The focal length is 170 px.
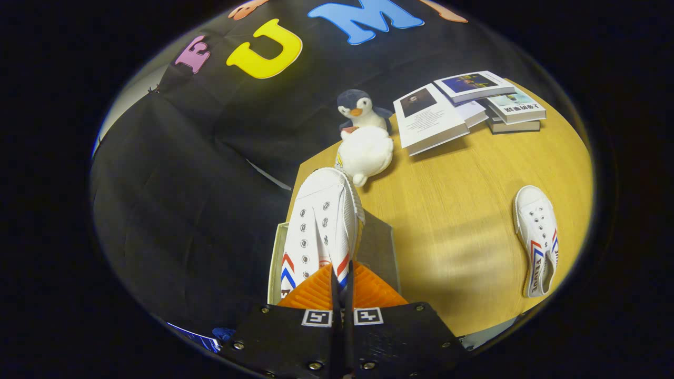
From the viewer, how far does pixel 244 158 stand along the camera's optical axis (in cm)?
94.1

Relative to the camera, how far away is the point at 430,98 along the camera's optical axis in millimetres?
376

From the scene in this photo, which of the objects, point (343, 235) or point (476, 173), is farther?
point (476, 173)

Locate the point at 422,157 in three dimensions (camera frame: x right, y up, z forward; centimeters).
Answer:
(21.2, 11.8, 41.1)

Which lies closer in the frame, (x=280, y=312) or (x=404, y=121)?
(x=280, y=312)

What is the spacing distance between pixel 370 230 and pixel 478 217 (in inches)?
8.63

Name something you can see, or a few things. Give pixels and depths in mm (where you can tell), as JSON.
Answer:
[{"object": "wooden table", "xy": [453, 221], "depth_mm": 290}, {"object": "open book", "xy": [429, 118], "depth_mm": 350}, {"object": "open storage box", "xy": [379, 247], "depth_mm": 289}, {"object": "plush penguin", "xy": [363, 139], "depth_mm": 429}, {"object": "white sneaker", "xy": [321, 221]}]

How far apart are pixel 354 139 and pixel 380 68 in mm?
401

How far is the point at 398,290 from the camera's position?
0.291m

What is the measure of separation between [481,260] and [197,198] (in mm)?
1113

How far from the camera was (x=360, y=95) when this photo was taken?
1.367 ft

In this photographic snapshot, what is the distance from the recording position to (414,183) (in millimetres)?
394

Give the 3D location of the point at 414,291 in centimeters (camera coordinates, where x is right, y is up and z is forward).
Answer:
(14.6, -21.9, 27.3)

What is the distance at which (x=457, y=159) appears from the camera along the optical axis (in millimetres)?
336

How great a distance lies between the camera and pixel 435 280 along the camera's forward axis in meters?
0.259

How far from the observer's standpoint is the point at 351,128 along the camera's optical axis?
485 mm

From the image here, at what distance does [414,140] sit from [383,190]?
0.168 metres
